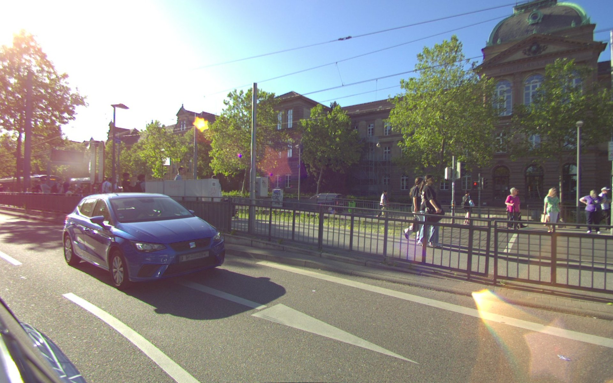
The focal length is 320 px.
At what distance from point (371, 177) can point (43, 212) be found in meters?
44.2

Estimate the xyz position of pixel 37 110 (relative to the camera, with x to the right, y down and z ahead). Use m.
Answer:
(-20.13, -5.90, 24.26)

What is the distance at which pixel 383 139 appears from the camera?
55241 mm

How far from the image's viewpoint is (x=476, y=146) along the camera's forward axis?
2496 cm

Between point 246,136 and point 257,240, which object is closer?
point 257,240

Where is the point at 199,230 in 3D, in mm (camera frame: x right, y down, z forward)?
(-1855, 706, 5749)

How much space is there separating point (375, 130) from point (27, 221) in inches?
1961

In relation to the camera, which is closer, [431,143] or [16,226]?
[16,226]

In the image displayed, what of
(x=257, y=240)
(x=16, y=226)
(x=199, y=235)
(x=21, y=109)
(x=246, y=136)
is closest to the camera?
(x=199, y=235)

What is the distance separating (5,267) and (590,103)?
30.0 m

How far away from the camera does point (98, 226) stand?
5.50 meters

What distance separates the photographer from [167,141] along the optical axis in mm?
32416

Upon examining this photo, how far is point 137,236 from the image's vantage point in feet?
16.3

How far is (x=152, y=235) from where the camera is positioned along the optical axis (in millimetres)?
5108

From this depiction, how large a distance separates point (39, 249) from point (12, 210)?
54.4 feet

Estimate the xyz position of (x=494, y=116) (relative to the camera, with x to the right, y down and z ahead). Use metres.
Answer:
(14.67, -5.49, 24.23)

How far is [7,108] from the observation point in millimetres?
21757

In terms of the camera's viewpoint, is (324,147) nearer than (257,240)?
No

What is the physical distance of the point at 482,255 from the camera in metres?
7.12

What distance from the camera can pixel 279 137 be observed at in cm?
4286

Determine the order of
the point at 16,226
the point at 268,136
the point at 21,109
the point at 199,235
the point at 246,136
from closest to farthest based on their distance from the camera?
the point at 199,235
the point at 16,226
the point at 21,109
the point at 268,136
the point at 246,136

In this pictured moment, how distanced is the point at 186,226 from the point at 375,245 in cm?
440

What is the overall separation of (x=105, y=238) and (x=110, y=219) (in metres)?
0.46
